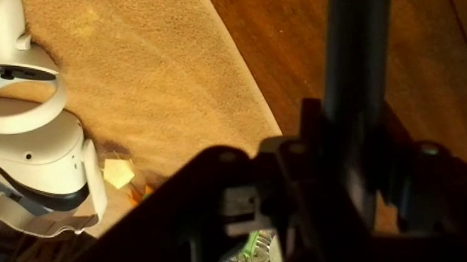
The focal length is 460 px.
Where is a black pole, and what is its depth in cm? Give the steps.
Location: (354, 101)
Edges: (327, 35), (387, 39)
Size in the image = √((387 − 327)² + (39 − 35)²) = 60 px
True size ≈ 1.8 cm
Distance = focal length × true size ÷ size in the image = 460 × 1.8 ÷ 60 = 13.8 cm
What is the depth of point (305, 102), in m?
0.163
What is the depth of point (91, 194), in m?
0.581
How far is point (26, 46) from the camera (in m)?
0.439
